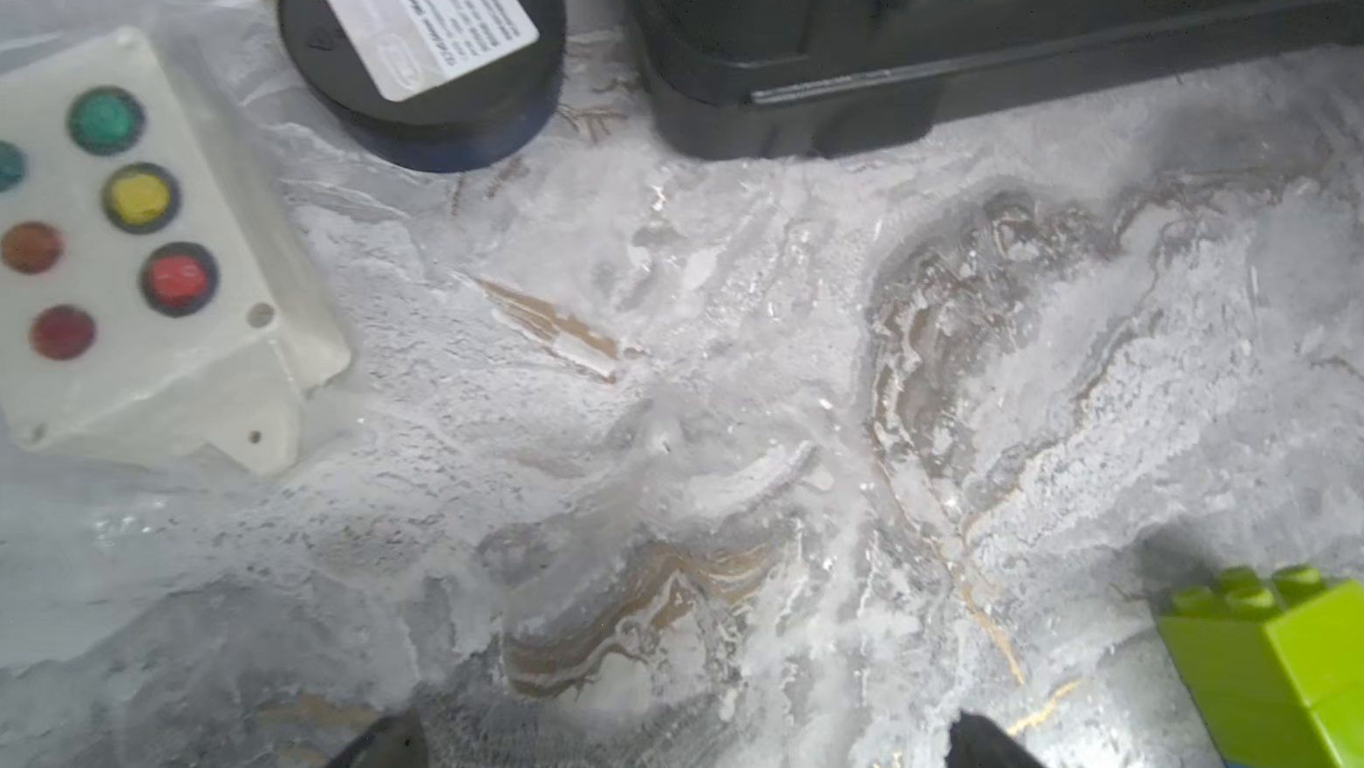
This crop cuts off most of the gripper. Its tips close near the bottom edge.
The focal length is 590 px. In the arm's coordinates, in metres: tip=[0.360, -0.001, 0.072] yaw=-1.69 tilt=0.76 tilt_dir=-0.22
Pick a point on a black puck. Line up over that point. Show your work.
Black puck: pixel (422, 15)
Spot straight below the gripper: (664, 695)
Error right in the image ~ -0.075 m
Error up in the image ~ 0.179 m
Image right, in the arm's axes = (cos(yaw), sin(yaw)) = (cos(-1.69), sin(-1.69)) = (-0.119, -0.993)
Image up, in the arm's axes = (-sin(yaw), cos(yaw)) = (0.993, -0.119)
Move = error right * image right + error up * image up = -0.075 * (-0.119, -0.993) + 0.179 * (0.993, -0.119) = (0.187, 0.053) m
New position = tip + move = (0.360, -0.001) + (0.187, 0.053) = (0.547, 0.052) m
Distance to move = sqrt(0.187**2 + 0.053**2) = 0.194 m
Already lined up (within 0.02 m)? 0.194 >= 0.02, so no
